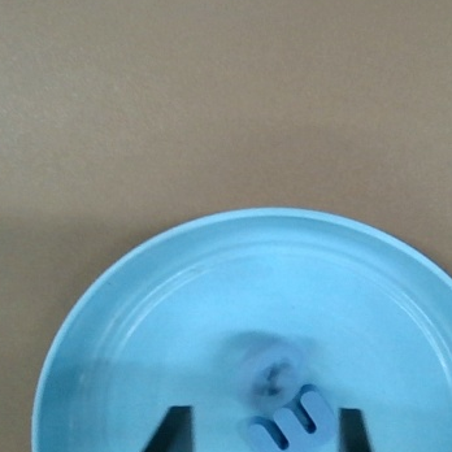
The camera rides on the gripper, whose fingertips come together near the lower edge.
Measured against the claw, the blue plate at x=394, y=340 lies right.
Along the gripper's pointing direction, the blue plate at x=394, y=340 lies ahead of the fingertips by 5.1 centimeters.
In the wrist camera image, pointing straight at the blue plate at x=394, y=340 requires the gripper to move up.
